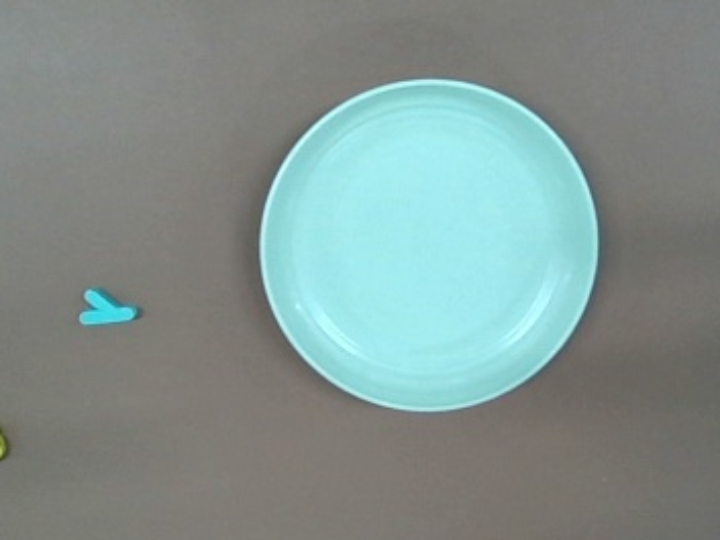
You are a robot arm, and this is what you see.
1. In this picture, how far from the camera is the point at <219, 188>?
~487mm
2. depth of the point at <590, 35>
~461mm
3. What depth does the camera see the point at <141, 483> at?
~530mm
4. At what distance from the camera does the point at <639, 237> appear?
~483mm
5. How far off is the point at <35, 357> from whoever took this picture?
~513mm
6. What's the distance from my viewpoint to the point at <376, 253>?
~486mm
7. What's the length of the vector from the point at <590, 35> to the point at <639, 237>?
~124mm
8. Along the viewing direction, how far away is the point at <64, 33>?
~471mm
